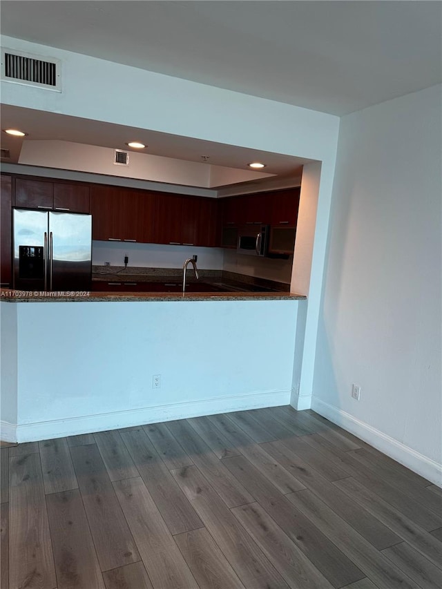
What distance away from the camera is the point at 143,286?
5.41m

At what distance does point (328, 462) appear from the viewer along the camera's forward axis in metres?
2.64

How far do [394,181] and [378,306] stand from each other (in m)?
0.89

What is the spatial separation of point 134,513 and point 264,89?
8.91 feet

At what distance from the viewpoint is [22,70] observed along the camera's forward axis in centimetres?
215

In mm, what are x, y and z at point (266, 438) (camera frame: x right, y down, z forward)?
(347, 1089, 2906)

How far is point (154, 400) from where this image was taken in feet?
9.89

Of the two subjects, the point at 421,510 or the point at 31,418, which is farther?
the point at 31,418

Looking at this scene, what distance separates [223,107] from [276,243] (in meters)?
2.11

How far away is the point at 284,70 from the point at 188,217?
3555mm

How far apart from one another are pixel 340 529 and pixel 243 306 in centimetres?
172

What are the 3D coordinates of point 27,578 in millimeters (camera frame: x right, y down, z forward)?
(-802, 1182, 1601)

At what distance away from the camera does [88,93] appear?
90.9 inches

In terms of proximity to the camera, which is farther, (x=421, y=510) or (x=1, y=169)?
(x=1, y=169)

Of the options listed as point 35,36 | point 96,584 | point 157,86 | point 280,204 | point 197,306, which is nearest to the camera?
point 96,584

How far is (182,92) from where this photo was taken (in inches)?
100

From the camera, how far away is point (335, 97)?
105 inches

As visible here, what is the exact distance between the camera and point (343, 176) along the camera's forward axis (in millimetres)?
3121

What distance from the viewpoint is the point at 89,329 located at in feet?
8.95

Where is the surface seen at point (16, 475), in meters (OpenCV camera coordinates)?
(-1.20, 1.06, 2.26)

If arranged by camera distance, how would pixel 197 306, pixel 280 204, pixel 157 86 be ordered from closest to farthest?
pixel 157 86 → pixel 197 306 → pixel 280 204

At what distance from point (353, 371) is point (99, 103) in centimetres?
261

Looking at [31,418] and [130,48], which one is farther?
[31,418]
